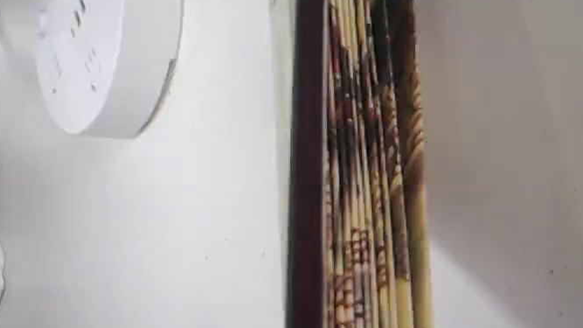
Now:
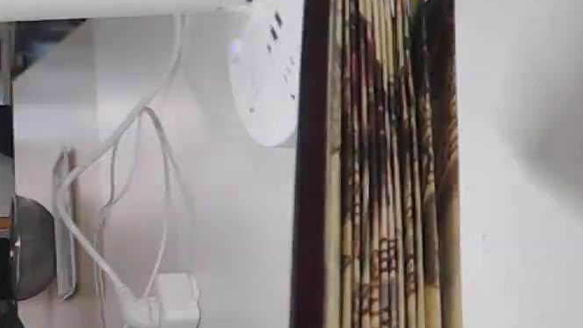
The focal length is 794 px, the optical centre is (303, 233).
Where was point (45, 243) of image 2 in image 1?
out of view
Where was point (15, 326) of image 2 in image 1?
out of view
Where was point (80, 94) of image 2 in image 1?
out of view
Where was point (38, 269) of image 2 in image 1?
out of view
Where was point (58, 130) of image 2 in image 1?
out of view
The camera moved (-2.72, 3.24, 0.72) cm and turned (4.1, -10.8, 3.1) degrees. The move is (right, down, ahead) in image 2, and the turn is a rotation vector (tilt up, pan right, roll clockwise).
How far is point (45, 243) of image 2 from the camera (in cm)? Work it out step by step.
Same point in image 1: out of view, so can't triangulate
Estimated depth ~ 153.3 cm
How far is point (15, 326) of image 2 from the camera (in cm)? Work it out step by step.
Same point in image 1: out of view, so can't triangulate
Estimated depth ~ 226.9 cm
